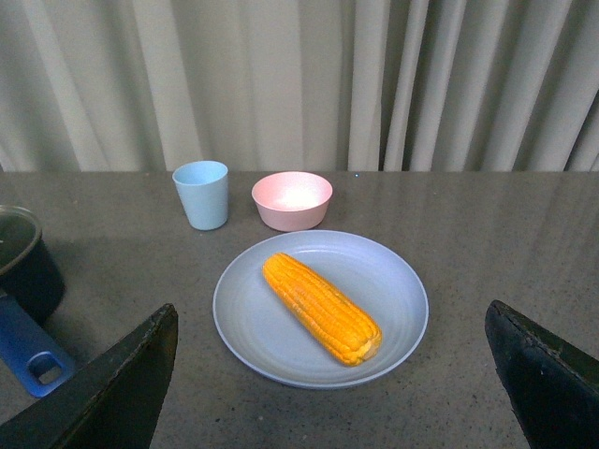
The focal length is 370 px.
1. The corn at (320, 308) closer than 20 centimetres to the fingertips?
no
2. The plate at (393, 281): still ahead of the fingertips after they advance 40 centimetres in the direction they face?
no
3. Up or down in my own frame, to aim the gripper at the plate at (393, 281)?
down
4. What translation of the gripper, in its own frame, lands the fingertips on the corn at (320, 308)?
right by 11 millimetres; down by 172 millimetres; forward by 192 millimetres
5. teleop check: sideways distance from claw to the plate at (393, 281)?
right by 98 millimetres
